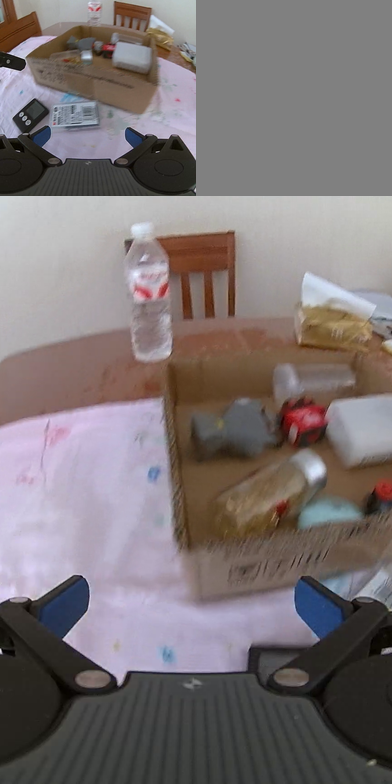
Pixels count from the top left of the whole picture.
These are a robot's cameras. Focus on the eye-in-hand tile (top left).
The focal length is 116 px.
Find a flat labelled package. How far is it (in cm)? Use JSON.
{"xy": [75, 116], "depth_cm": 19.1}
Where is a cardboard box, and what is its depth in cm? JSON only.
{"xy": [92, 82], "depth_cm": 18.2}
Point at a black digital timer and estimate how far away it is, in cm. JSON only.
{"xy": [30, 113], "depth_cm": 19.9}
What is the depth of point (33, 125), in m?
0.186
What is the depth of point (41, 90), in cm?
24.4
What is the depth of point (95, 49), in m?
0.301
